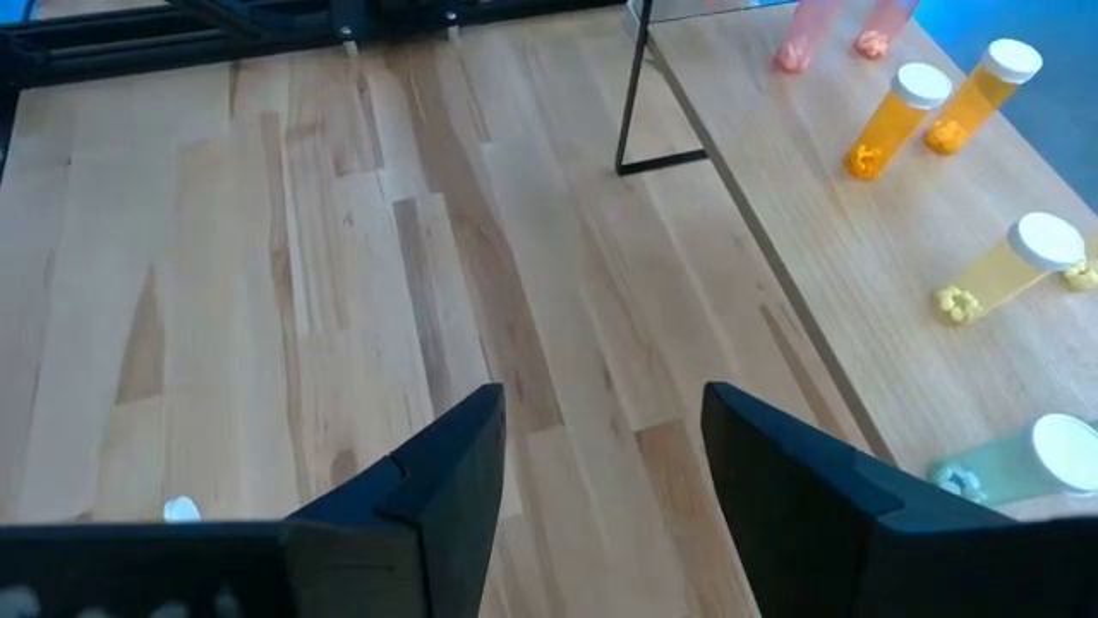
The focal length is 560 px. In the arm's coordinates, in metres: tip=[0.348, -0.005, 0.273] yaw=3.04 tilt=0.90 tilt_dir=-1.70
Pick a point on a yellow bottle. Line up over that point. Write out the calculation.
Yellow bottle: at (1007, 67)
Going straight down, the gripper lands at: (565, 566)
Offset right in the image ≈ 0.225 m
Offset up in the image ≈ 0.216 m
Image right, in the arm's axes = (cos(yaw), sin(yaw)) = (cos(3.04), sin(3.04)) = (-0.995, 0.101)
Image up, in the arm's axes = (-sin(yaw), cos(yaw)) = (-0.101, -0.995)
Move = offset right × image right + offset up × image up = 0.225 × (-0.995, 0.101) + 0.216 × (-0.101, -0.995) = (-0.246, -0.192) m
New position = tip + move = (0.348, -0.005) + (-0.246, -0.192) = (0.102, -0.197) m
Distance to move = √((-0.246)² + (-0.192)²) = 0.312 m
Lined up to begin with (within 0.02 m)? 0.312 ≥ 0.02, so no
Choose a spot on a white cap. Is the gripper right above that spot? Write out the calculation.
White cap: at (1047, 241)
Going straight down, the gripper lands at: (565, 566)
Offset right in the image ≈ 0.196 m
Offset up in the image ≈ 0.102 m
Image right, in the arm's axes = (cos(yaw), sin(yaw)) = (cos(3.04), sin(3.04)) = (-0.995, 0.101)
Image up, in the arm's axes = (-sin(yaw), cos(yaw)) = (-0.101, -0.995)
Move = offset right × image right + offset up × image up = 0.196 × (-0.995, 0.101) + 0.102 × (-0.101, -0.995) = (-0.205, -0.082) m
New position = tip + move = (0.348, -0.005) + (-0.205, -0.082) = (0.143, -0.087) m
Distance to move = √((-0.205)² + (-0.082)²) = 0.221 m
Lined up (within 0.02 m)? 0.221 ≥ 0.02, so no
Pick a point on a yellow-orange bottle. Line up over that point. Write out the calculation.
Yellow-orange bottle: at (917, 95)
Going straight down, the gripper lands at: (565, 566)
Offset right in the image ≈ 0.168 m
Offset up in the image ≈ 0.191 m
Image right, in the arm's axes = (cos(yaw), sin(yaw)) = (cos(3.04), sin(3.04)) = (-0.995, 0.101)
Image up, in the arm's axes = (-sin(yaw), cos(yaw)) = (-0.101, -0.995)
Move = offset right × image right + offset up × image up = 0.168 × (-0.995, 0.101) + 0.191 × (-0.101, -0.995) = (-0.186, -0.173) m
New position = tip + move = (0.348, -0.005) + (-0.186, -0.173) = (0.162, -0.178) m
Distance to move = √((-0.186)² + (-0.173)²) = 0.254 m
Lined up to begin with (within 0.02 m)? 0.254 ≥ 0.02, so no
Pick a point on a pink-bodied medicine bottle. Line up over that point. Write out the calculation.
Pink-bodied medicine bottle: at (802, 28)
Going straight down, the gripper lands at: (565, 566)
Offset right in the image ≈ 0.144 m
Offset up in the image ≈ 0.290 m
Image right, in the arm's axes = (cos(yaw), sin(yaw)) = (cos(3.04), sin(3.04)) = (-0.995, 0.101)
Image up, in the arm's axes = (-sin(yaw), cos(yaw)) = (-0.101, -0.995)
Move = offset right × image right + offset up × image up = 0.144 × (-0.995, 0.101) + 0.290 × (-0.101, -0.995) = (-0.173, -0.274) m
New position = tip + move = (0.348, -0.005) + (-0.173, -0.274) = (0.175, -0.279) m
Distance to move = √((-0.173)² + (-0.274)²) = 0.324 m
Lined up to begin with (within 0.02 m)? 0.324 ≥ 0.02, so no
